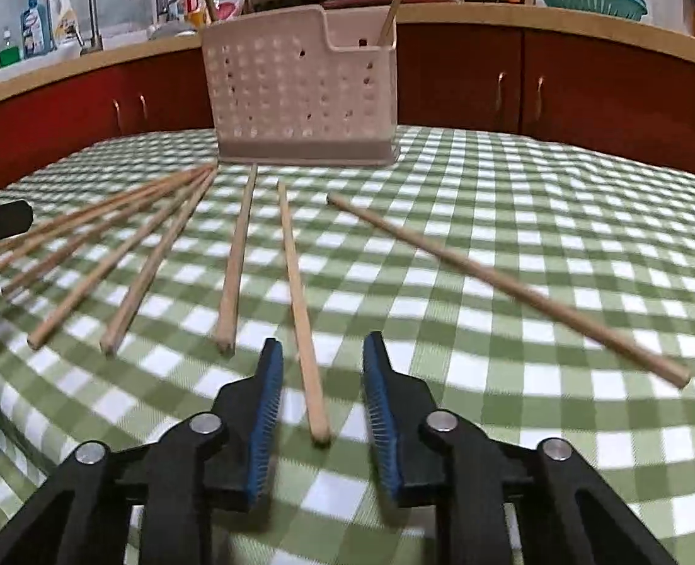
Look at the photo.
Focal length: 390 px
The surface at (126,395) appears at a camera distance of 126 millimeters.
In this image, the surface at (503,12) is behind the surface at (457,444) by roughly 406 millimeters.
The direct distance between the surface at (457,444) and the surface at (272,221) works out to 201 millimeters.
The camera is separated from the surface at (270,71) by 299 millimeters.
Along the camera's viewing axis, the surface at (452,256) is 198 millimeters out.
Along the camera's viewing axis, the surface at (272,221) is 247 millimeters out.
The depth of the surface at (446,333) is 151 millimeters.
